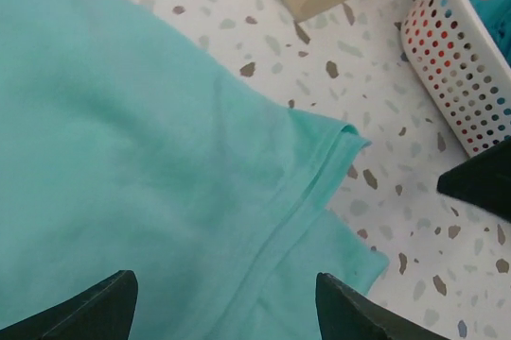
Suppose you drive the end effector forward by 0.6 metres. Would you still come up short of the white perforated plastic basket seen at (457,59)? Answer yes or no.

No

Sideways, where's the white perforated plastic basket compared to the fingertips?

0.210 metres right

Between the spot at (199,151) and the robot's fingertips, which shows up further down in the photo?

The robot's fingertips

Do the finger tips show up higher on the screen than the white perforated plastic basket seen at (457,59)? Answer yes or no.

No

